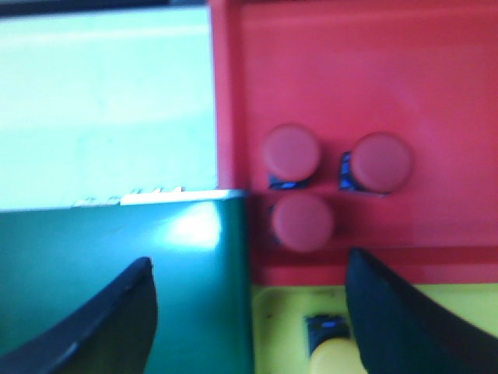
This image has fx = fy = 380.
| left or right from the jaws to the red button located at <301, 218> | right |
| the red tray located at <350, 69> left/right of gripper | right |
